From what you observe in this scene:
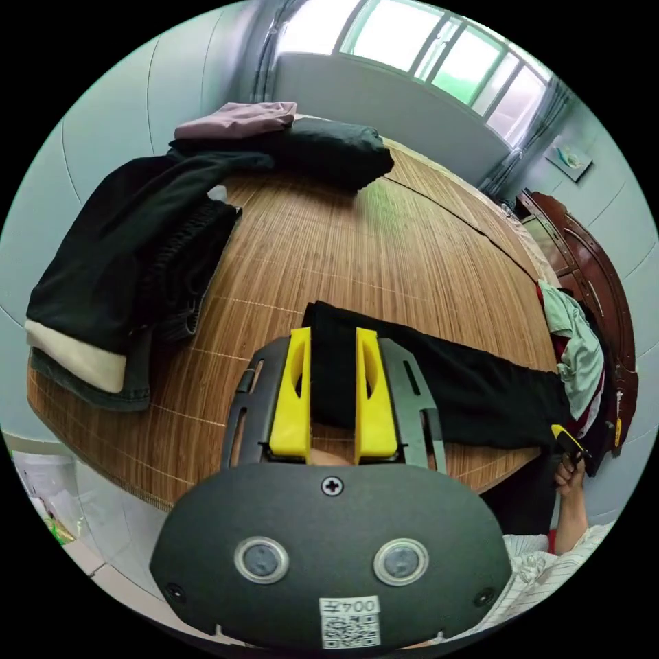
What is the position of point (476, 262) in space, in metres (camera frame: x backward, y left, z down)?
(-0.461, -0.433, -0.219)

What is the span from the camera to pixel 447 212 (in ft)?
1.80

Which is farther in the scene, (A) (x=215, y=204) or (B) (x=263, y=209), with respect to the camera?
(B) (x=263, y=209)

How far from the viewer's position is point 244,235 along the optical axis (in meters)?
0.28

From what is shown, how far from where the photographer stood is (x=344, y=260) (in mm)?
304

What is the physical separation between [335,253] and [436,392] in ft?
0.88

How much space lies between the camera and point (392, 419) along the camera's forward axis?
0.07 metres

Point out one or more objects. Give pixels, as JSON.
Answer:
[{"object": "pink garment", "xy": [237, 118]}, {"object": "pale green garment", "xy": [583, 350]}]

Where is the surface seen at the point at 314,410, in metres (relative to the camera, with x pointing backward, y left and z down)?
(-0.197, 0.018, 0.080)

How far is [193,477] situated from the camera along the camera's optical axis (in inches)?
5.58

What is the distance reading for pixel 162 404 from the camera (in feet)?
0.53

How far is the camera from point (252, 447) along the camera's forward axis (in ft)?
0.19

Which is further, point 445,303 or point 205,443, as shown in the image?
point 445,303

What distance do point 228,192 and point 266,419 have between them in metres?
0.46

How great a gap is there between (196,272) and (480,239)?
87.9cm

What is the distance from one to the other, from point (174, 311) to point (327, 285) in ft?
0.66

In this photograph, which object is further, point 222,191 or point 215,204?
point 222,191

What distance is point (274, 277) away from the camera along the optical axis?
26.0 centimetres
